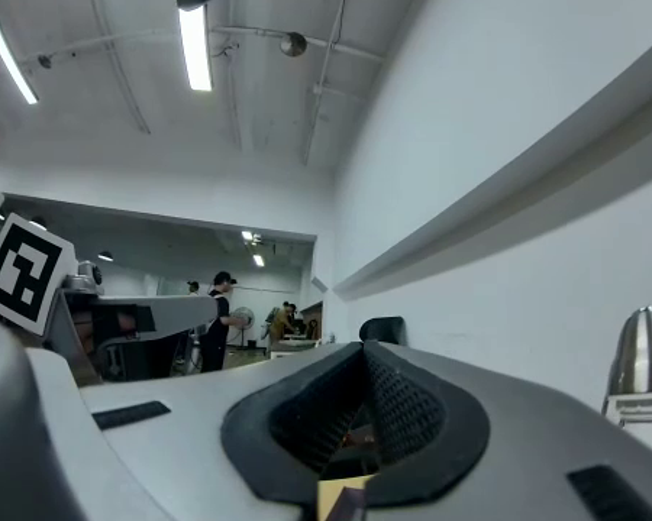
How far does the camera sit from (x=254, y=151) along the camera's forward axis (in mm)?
2835

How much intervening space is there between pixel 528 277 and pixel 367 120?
5.785 feet

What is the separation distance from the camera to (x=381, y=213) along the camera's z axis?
1212 millimetres

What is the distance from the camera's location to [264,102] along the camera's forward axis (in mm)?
2124

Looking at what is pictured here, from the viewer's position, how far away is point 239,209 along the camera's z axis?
2627 mm

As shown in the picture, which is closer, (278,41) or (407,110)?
(407,110)

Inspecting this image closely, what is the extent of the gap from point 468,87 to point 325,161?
8.139ft

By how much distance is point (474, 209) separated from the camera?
62.9 cm

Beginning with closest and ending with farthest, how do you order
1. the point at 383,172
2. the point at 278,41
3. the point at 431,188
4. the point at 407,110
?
the point at 431,188 < the point at 407,110 < the point at 383,172 < the point at 278,41

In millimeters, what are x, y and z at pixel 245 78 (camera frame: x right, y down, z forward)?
(-877, -1790, 1749)

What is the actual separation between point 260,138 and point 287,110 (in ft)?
2.112

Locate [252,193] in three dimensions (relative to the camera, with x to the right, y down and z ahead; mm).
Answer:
(-955, -846, 2702)

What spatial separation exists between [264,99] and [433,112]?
2.149 meters

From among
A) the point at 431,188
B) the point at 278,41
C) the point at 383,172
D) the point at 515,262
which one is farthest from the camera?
the point at 278,41

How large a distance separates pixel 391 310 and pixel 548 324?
0.955m

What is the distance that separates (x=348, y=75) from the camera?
5.119 ft

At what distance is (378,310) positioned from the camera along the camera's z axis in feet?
5.023

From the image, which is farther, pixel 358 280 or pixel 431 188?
pixel 358 280

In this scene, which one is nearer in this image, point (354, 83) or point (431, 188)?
point (431, 188)

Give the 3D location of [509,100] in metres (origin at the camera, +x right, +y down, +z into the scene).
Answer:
(0.478, -0.422, 0.366)

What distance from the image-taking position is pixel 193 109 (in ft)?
7.613

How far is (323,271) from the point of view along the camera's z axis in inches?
101.74

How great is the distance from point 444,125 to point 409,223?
0.433m
